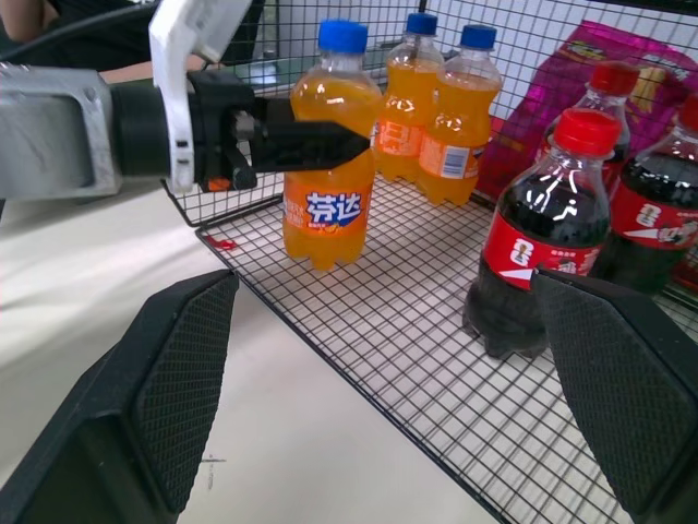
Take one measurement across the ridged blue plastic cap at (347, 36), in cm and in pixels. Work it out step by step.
Actual size ≈ 2.9 cm
Endpoints: (319, 36), (366, 36)
Size in the image = 366 - 319 = 47 px
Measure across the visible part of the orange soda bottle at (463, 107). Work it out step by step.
Actual size ≈ 15.4 cm
Endpoints: (441, 202), (482, 26)
Size in the image = √((482 - 441)² + (202 - 26)²) = 181 px
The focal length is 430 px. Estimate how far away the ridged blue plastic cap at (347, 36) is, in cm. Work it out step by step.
Distance = focal length · actual size / size in the image = 430 · 2.9 / 47 = 26.5 cm
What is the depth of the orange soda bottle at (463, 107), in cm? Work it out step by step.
Distance = focal length · actual size / size in the image = 430 · 15.4 / 181 = 36.6 cm
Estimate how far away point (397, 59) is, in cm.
41.9
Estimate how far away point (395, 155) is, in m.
0.441
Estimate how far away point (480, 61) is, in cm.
36.8
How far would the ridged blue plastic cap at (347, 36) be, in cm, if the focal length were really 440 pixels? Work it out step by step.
Distance = focal length · actual size / size in the image = 440 · 2.9 / 47 = 27.1 cm
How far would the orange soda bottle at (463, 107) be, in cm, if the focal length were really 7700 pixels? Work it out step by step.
Distance = focal length · actual size / size in the image = 7700 · 15.4 / 181 = 655.1 cm
